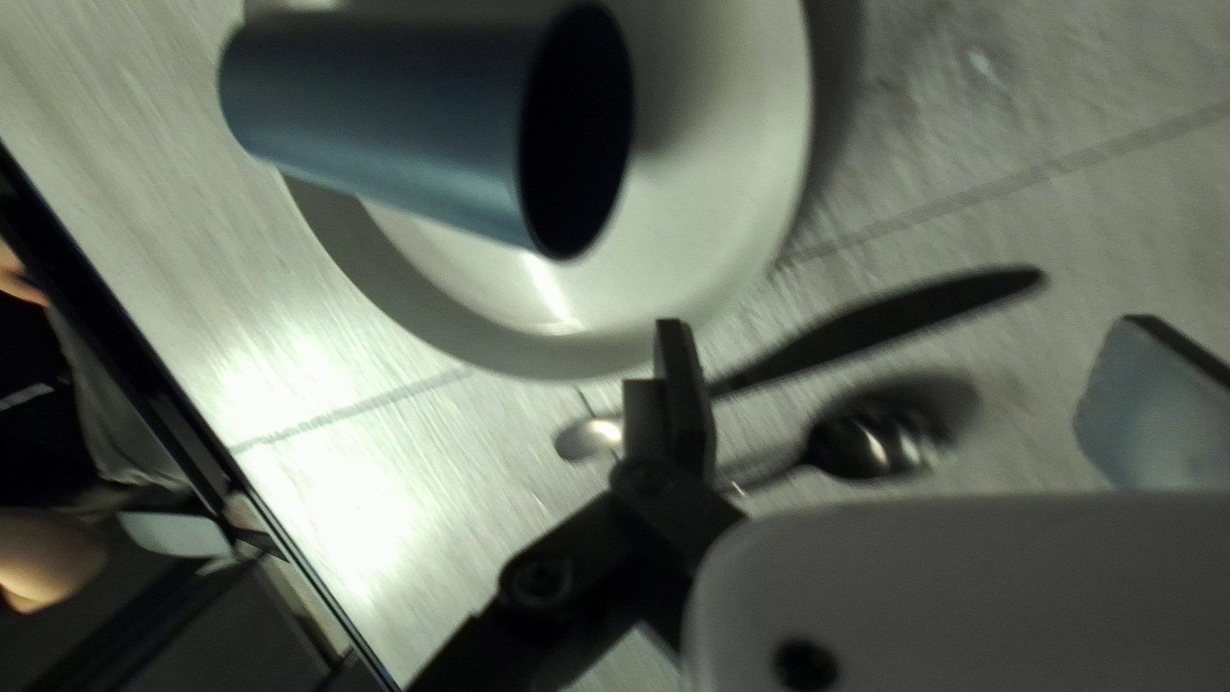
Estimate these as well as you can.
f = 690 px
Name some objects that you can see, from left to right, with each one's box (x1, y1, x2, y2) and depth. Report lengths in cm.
dark blue cup: [218, 3, 634, 259]; 21.9 cm
white plate: [291, 0, 812, 379]; 27.9 cm
metal spoon: [554, 268, 1044, 461]; 28.9 cm
metal spoon: [716, 404, 947, 495]; 30.4 cm

